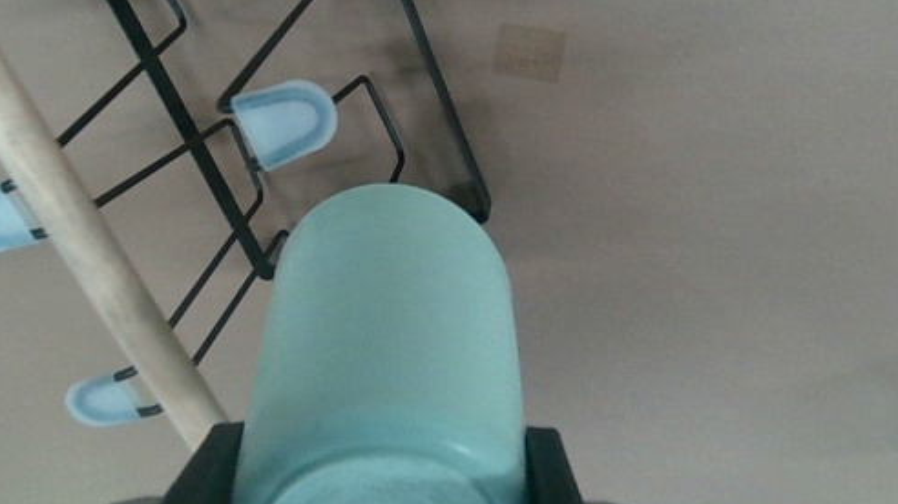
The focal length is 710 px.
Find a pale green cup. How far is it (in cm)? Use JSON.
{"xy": [382, 483], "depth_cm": 12.5}
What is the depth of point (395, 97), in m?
0.333
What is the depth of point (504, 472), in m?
0.129
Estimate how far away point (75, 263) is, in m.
0.179
